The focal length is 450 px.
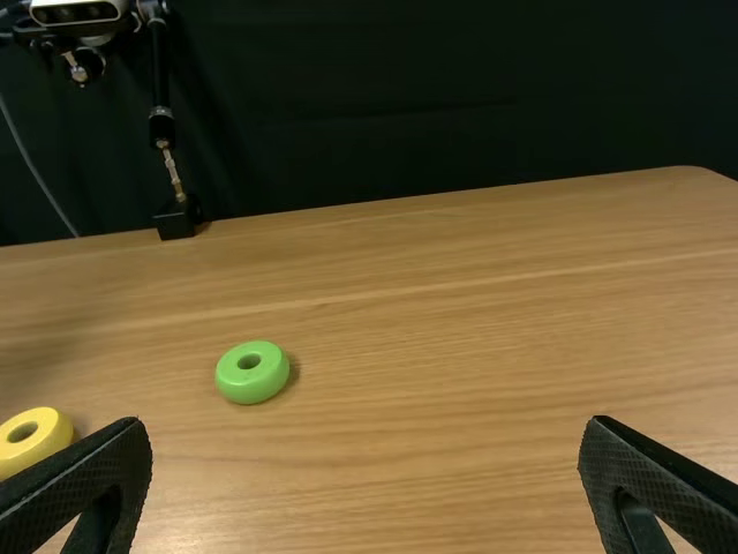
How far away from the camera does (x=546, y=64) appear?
0.63 metres

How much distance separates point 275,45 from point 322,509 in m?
0.60

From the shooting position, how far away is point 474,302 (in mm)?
391

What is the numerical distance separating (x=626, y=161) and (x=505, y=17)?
29.2 cm

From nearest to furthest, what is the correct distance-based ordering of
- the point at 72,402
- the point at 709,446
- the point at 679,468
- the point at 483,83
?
the point at 679,468
the point at 709,446
the point at 72,402
the point at 483,83

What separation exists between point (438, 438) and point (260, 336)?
0.590 ft

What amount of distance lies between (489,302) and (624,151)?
47.1 centimetres

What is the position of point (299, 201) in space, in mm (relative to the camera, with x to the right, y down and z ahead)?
(-102, -128, 736)

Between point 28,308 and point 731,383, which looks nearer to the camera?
point 731,383

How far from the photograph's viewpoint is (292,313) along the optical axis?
40.8cm

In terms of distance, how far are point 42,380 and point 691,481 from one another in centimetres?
43.8

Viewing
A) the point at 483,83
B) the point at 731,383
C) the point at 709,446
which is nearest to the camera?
the point at 709,446

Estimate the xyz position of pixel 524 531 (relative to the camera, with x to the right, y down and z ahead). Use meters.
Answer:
(0.081, 0.126, 0.221)

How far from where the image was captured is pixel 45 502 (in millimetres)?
66

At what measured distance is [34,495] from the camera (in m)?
0.06

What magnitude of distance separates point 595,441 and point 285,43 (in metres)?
0.66

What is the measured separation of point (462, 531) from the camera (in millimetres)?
225

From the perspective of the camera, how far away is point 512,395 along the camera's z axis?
297mm

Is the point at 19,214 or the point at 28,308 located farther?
the point at 19,214

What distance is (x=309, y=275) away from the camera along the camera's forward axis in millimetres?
464

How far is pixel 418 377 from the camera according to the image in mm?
321

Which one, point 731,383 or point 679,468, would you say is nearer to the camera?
point 679,468

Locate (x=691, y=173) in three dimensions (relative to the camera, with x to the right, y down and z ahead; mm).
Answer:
(431, -138, 579)
